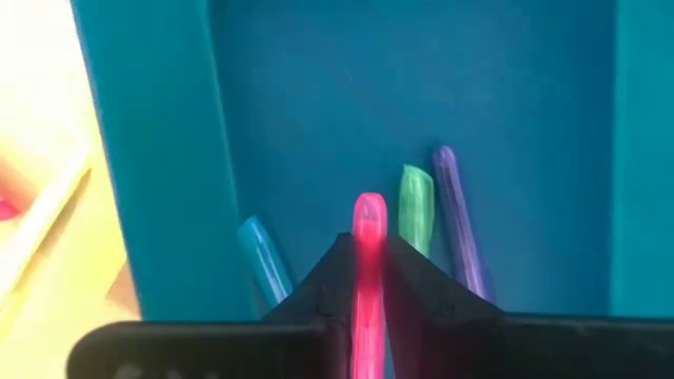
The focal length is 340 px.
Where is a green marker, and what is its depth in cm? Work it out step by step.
Pixel: (415, 205)
Opposite edges: (398, 210), (433, 212)
Span in the image = sqrt((433 - 398)^2 + (212 - 210)^2) = 35 px
Real span ≈ 1.5 cm
Depth = focal length * real span / span in the image = 340 * 1.5 / 35 = 14.6 cm
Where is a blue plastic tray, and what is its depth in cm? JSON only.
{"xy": [272, 100], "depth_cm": 14.6}
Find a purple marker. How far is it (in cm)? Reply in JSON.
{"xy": [469, 266], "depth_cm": 14.7}
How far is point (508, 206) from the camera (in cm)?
15.5
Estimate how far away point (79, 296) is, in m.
0.159
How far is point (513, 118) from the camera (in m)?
0.149
